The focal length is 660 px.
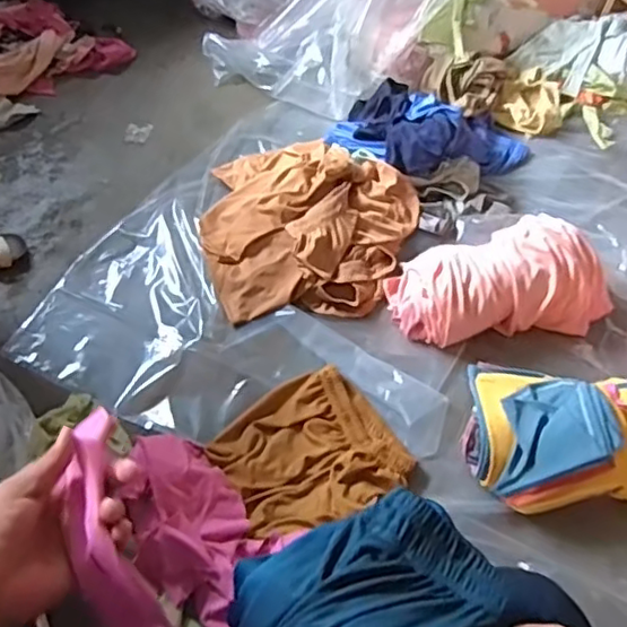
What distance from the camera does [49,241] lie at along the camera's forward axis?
1.306 meters

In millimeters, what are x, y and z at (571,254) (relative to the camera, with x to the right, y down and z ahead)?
(444, -109, 1263)

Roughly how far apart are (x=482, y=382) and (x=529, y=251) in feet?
0.863

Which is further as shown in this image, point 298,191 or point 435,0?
point 435,0

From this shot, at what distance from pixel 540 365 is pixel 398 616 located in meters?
0.939

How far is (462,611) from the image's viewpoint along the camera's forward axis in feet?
1.395

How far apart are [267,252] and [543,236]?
0.496m

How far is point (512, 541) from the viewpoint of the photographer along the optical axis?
1.090 metres

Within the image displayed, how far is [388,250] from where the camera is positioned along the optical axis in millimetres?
1339

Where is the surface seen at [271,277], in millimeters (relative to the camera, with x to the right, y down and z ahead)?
(-85, -71, 1257)

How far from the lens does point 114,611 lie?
434 mm

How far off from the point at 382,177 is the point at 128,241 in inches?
21.16

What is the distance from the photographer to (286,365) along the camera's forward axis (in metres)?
1.186

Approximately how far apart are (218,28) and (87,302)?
0.956 m

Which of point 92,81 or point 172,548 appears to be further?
point 92,81

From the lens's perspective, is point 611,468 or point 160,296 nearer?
point 611,468

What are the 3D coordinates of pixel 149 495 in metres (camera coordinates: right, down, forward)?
(-0.242, 0.263, 0.961)

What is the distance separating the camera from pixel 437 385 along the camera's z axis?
1.228 meters

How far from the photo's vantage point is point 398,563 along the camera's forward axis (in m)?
0.438

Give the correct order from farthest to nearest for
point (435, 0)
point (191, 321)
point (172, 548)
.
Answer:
1. point (435, 0)
2. point (191, 321)
3. point (172, 548)

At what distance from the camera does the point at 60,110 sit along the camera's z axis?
1.538m

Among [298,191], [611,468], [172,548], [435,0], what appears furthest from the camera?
[435,0]

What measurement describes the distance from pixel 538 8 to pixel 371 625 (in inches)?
66.93
